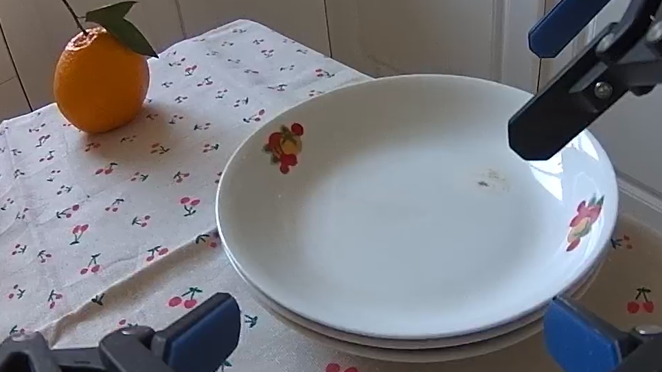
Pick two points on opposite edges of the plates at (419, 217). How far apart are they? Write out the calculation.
Real span ≈ 15.8 cm
Edges: (215, 217), (617, 217)
Apparent span = 617 - 215 = 402 px
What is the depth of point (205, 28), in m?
1.057
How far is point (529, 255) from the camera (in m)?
0.213
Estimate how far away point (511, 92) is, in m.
0.280
